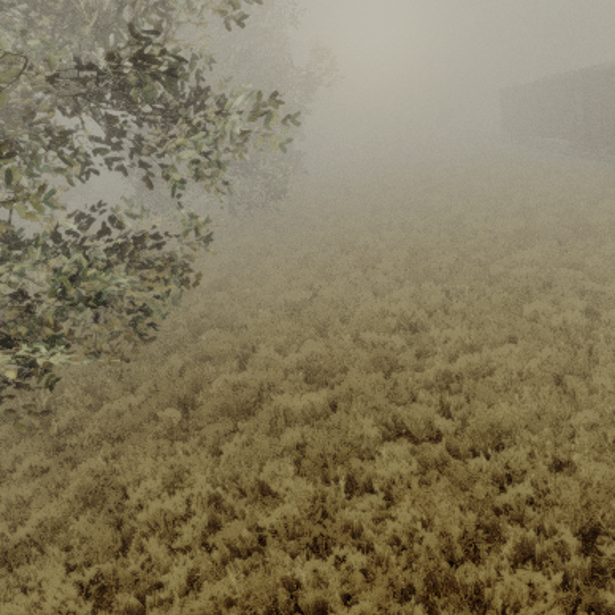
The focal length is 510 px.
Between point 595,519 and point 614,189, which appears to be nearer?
point 595,519

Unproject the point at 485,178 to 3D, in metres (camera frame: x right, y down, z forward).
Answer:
(9.84, -7.19, 26.80)

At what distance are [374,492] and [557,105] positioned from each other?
29.9 meters

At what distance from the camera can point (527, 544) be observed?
5.88m

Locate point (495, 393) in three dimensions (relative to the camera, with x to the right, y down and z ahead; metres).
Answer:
(2.94, 1.30, 7.93)

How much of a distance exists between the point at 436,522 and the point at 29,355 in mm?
5673

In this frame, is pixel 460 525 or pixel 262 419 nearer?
pixel 460 525

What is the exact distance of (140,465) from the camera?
26.1 ft

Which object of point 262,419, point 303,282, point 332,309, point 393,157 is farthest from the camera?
point 393,157

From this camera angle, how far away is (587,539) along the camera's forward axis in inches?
233

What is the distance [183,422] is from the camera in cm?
944

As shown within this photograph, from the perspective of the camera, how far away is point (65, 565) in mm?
6965

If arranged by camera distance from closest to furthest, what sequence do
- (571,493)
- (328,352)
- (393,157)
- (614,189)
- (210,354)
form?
(571,493), (328,352), (210,354), (614,189), (393,157)

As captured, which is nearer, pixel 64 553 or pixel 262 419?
pixel 64 553

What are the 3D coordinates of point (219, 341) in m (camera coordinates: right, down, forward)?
(-2.08, 0.74, 12.47)

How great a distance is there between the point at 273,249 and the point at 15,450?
43.5ft

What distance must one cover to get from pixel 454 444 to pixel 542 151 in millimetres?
33191

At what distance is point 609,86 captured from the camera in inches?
874

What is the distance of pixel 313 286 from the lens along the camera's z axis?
15.5m

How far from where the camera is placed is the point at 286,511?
652 cm

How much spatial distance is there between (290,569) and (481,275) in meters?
10.2

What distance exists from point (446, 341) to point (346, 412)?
3222 mm

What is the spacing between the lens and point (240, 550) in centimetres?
653
